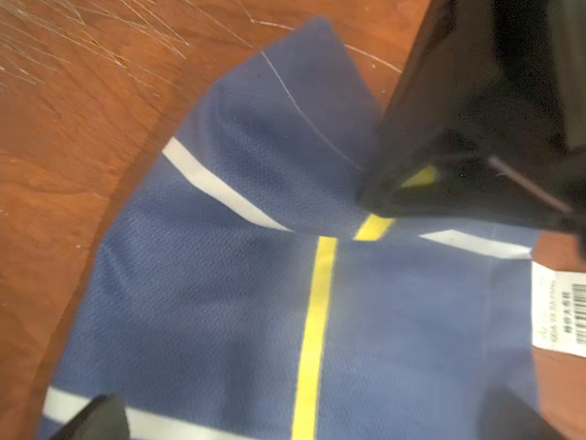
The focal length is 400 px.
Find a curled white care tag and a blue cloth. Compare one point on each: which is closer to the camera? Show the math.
Curled white care tag: pixel (578, 302), depth ≈ 20.4 cm
Blue cloth: pixel (185, 336), depth ≈ 17.3 cm
Comparison: 17.3 < 20.4
Closer to the camera: blue cloth
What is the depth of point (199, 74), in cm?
21.2
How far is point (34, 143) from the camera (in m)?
0.19
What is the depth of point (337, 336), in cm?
18.2
